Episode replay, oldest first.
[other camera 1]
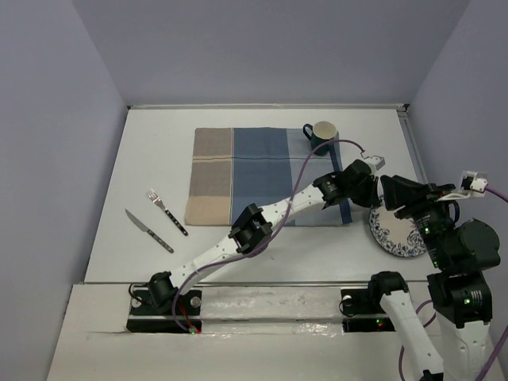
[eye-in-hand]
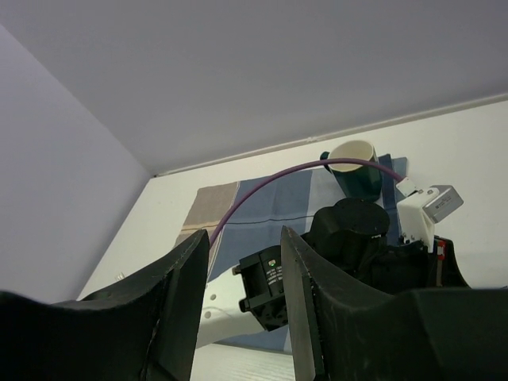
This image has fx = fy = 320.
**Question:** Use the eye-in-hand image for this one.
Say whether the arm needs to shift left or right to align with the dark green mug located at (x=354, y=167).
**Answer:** My answer: right.

